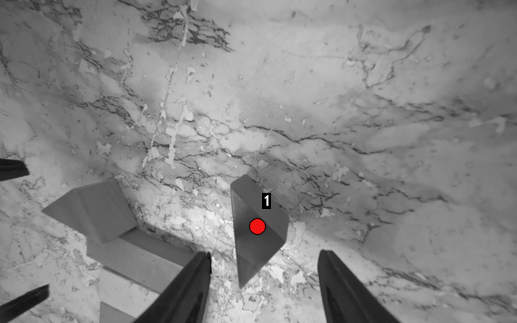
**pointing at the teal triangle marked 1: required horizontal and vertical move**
Left 0.00m, up 0.02m

